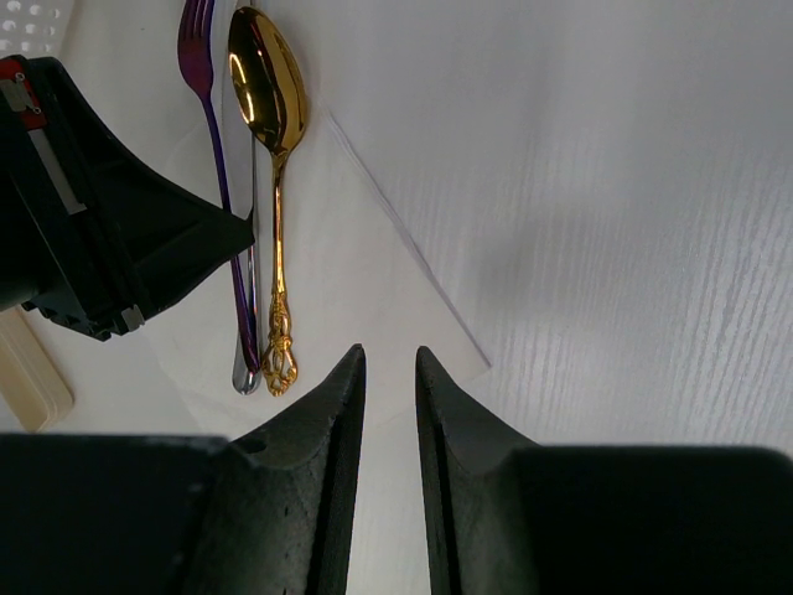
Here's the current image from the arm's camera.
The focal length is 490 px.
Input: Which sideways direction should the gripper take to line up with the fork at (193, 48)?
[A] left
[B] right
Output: A
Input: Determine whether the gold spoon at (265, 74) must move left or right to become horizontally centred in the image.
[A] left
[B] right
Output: B
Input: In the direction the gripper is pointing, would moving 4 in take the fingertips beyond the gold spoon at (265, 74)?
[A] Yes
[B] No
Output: B
